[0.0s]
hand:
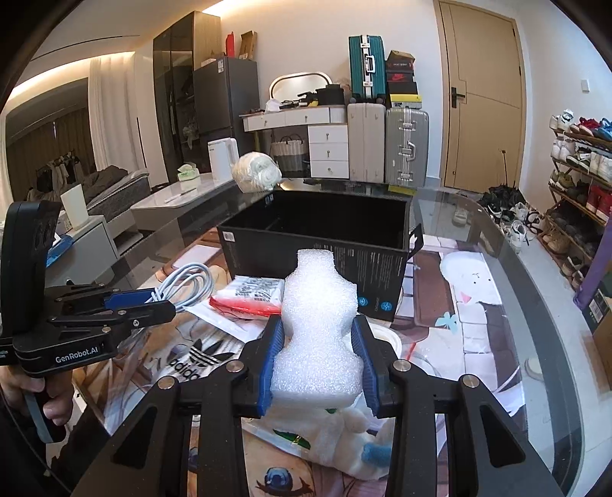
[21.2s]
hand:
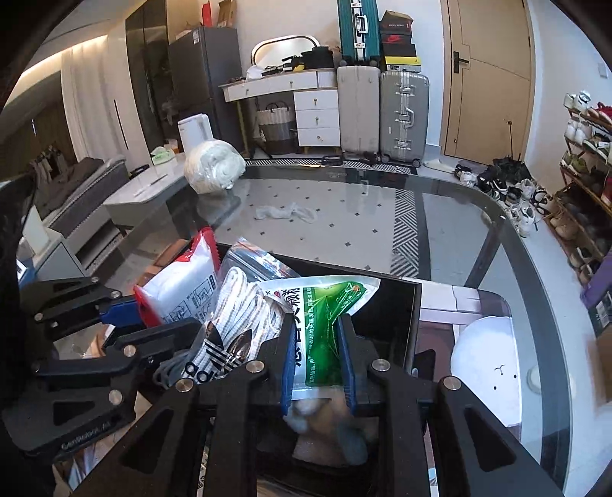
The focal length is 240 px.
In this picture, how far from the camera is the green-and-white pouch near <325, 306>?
12 cm
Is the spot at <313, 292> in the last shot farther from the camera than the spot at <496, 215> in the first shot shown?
No
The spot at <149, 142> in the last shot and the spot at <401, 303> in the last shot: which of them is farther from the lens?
The spot at <149, 142> in the last shot
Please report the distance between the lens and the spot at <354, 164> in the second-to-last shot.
184 cm
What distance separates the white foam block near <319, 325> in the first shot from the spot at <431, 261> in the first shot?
23 cm
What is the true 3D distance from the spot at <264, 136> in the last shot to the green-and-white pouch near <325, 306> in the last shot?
218 cm
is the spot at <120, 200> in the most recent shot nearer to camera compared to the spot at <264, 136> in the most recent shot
Yes
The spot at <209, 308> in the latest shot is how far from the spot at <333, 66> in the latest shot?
189 cm
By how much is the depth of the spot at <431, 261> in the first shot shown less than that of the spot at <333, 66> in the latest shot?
100 cm
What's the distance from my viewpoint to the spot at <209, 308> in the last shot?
14 cm
